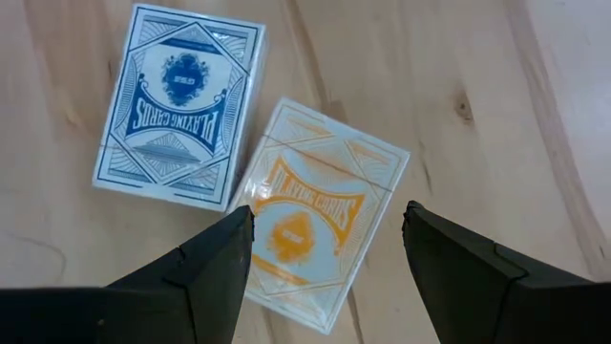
Q: If I slice the image with a vertical cut through the gripper, which piece, left or right, would not contain the blue card pack at pixel (179, 103)?
A: right
Q: In pixel coordinates, is x of the blue card pack at pixel (179, 103) minus x of the orange card pack at pixel (309, 210) negative or positive?
A: negative
